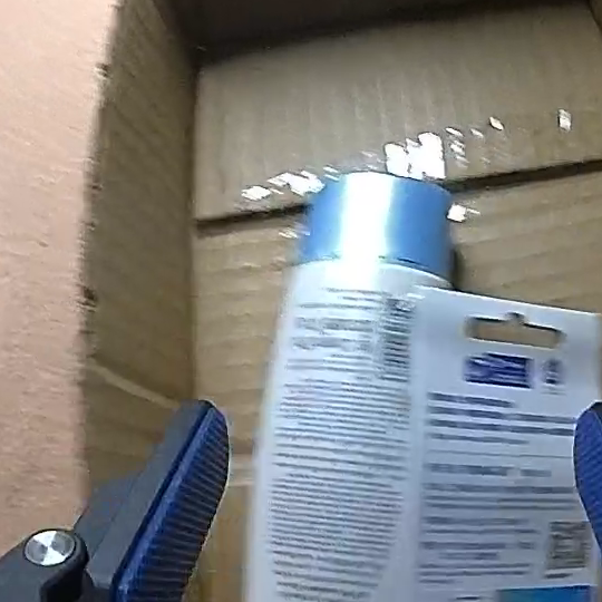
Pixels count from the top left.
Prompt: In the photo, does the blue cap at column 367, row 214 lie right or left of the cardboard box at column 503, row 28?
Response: left

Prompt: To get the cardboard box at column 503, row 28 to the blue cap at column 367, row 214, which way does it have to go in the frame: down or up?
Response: down

